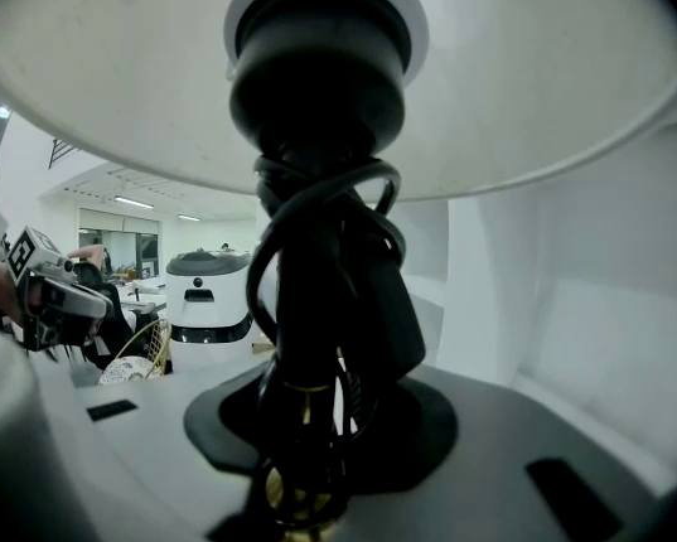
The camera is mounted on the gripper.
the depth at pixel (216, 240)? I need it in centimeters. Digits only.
480.7
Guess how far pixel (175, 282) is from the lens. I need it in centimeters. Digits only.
84.5
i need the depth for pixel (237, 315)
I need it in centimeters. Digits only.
100.1
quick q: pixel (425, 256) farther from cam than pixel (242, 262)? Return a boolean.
false
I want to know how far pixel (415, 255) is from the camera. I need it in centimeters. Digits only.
51.0
